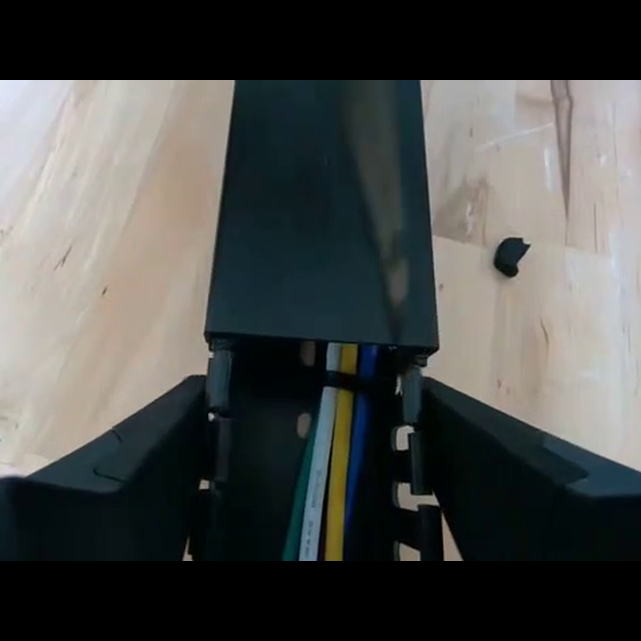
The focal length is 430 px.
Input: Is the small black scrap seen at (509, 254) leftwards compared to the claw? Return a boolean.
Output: False
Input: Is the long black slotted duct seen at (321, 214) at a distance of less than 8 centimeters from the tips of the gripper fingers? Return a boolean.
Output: True
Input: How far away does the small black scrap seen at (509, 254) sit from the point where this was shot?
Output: 15.1 centimeters.
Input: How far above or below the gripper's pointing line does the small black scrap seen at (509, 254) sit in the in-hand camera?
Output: Up by 2.7 centimeters.
